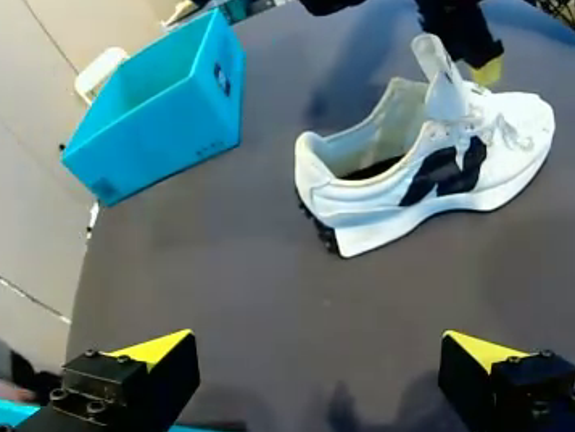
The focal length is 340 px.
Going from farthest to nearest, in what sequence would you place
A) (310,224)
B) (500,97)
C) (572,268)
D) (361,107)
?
1. (361,107)
2. (310,224)
3. (500,97)
4. (572,268)

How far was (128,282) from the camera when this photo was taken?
45.2 centimetres

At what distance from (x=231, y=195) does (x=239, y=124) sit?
6.16 inches

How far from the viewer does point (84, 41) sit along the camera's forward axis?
1.953m

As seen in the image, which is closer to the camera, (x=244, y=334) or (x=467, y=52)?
(x=467, y=52)

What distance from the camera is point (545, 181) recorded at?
0.283 metres

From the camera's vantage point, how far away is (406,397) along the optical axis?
23.7 cm

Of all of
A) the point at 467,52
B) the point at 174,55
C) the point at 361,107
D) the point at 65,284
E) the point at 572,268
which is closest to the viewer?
the point at 467,52

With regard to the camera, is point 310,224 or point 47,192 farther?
point 47,192

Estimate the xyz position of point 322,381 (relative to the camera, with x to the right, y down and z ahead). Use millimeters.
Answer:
(28, 146, 274)

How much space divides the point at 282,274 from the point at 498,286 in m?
0.215

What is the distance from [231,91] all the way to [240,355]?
17.28 inches

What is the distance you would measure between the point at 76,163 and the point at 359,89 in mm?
490

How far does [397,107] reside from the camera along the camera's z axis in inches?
11.68

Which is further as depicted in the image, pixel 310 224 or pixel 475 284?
pixel 310 224

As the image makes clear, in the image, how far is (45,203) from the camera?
1608 mm

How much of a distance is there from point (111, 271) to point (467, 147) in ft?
1.667

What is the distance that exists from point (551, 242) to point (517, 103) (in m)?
0.143

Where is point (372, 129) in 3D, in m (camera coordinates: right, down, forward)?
(0.081, -0.082, 0.311)

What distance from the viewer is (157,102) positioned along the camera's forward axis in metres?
0.445

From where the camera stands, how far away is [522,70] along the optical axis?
382 mm

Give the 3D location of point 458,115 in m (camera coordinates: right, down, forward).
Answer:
(0.138, -0.082, 0.244)

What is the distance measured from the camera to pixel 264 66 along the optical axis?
2.185ft
